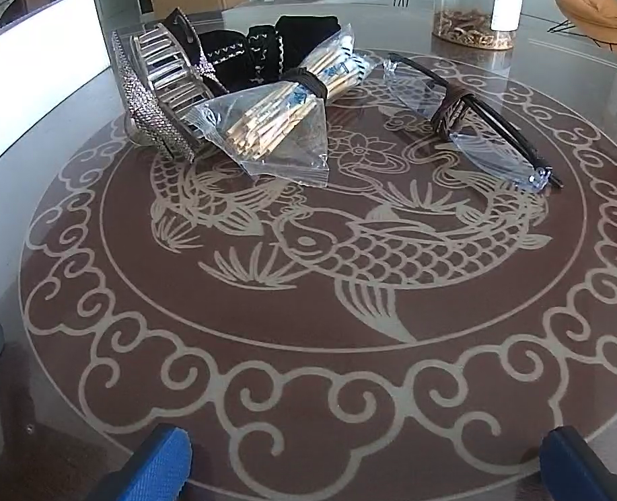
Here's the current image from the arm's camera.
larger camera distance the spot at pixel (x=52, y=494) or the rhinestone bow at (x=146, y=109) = rhinestone bow at (x=146, y=109)
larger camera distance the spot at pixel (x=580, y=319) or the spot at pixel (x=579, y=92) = spot at pixel (x=579, y=92)
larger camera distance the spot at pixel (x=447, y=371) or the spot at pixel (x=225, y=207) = spot at pixel (x=225, y=207)
